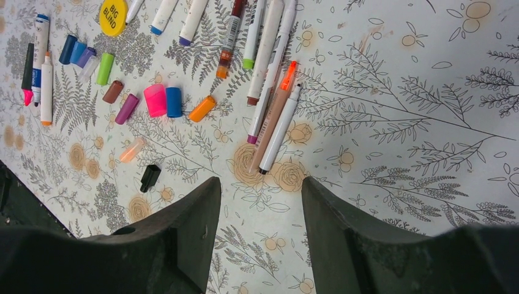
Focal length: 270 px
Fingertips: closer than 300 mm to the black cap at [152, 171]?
yes
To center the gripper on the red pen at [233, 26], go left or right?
left
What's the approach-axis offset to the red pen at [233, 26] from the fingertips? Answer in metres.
0.168 m
